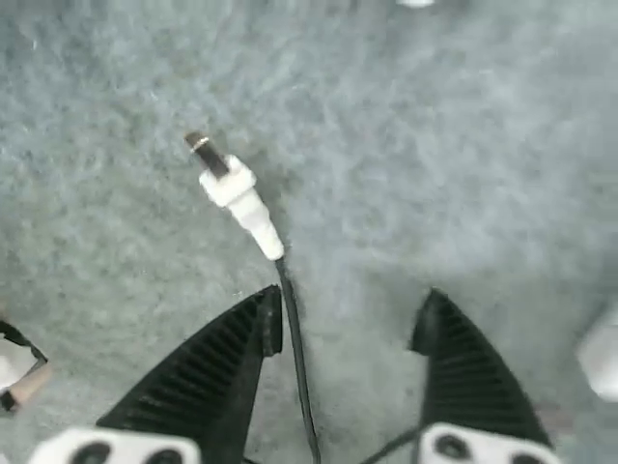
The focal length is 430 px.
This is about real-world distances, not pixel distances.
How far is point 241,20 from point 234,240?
0.077 meters

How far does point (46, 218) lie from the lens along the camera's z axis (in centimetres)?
17.6

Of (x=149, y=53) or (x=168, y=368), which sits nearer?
(x=168, y=368)

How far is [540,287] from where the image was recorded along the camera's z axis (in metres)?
0.159

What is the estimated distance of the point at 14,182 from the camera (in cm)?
17.0

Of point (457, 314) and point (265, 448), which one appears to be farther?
point (265, 448)

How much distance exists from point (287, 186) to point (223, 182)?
0.024 m

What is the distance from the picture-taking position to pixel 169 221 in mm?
168

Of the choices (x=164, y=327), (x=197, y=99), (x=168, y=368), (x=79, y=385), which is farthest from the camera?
(x=79, y=385)

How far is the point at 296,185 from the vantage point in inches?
6.03

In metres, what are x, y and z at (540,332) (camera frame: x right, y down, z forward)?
(0.086, 0.039, 0.170)

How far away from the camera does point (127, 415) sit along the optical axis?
79 millimetres

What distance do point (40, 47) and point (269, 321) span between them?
119 millimetres

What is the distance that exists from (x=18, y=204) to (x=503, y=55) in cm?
18.3

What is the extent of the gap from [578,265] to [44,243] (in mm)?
207

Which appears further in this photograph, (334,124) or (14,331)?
(14,331)

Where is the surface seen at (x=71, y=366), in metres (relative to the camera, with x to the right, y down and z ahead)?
(-0.124, 0.067, 0.219)

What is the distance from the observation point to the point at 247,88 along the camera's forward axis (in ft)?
0.456

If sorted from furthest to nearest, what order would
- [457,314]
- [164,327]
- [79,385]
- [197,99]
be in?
[79,385] → [164,327] → [197,99] → [457,314]

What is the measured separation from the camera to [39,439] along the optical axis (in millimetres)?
257

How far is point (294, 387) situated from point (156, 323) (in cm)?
7.0

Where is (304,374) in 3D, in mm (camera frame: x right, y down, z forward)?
(-6, 64, 197)

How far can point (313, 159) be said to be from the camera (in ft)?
0.483
